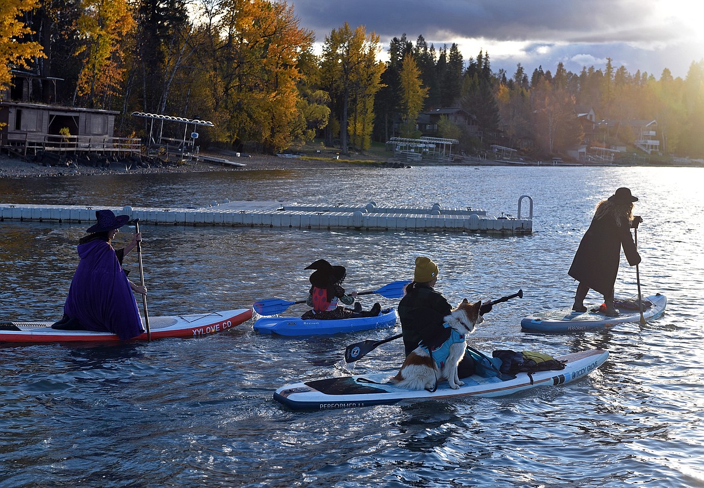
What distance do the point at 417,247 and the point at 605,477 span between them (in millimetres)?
16445

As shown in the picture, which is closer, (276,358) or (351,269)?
(276,358)

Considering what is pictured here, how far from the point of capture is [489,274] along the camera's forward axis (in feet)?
61.1

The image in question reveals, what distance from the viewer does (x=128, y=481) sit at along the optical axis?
695cm

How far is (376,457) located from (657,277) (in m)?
13.8

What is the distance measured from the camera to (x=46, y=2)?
52594 millimetres

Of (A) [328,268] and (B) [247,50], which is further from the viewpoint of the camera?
(B) [247,50]

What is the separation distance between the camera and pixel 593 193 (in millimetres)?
57438

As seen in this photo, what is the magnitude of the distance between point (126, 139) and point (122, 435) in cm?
5296

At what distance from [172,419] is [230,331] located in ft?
12.8

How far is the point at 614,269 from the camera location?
12.5 meters

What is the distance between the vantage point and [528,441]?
26.6ft

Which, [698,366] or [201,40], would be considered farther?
[201,40]

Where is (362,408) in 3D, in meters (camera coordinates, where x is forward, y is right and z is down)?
(8.93, 0.13, 2.10)

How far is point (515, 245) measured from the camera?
81.1ft

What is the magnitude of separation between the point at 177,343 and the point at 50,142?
1726 inches

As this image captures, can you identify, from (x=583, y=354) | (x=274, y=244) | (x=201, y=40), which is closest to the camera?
(x=583, y=354)

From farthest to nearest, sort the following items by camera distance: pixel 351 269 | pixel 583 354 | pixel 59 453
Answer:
pixel 351 269
pixel 583 354
pixel 59 453

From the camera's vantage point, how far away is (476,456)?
775cm

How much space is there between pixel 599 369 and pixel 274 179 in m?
45.8

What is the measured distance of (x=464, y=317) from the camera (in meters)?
8.14

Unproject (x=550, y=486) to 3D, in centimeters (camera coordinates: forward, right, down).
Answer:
(709, 201, 246)

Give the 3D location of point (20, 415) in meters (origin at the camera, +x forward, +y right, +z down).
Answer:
(8.51, -4.03, 2.08)
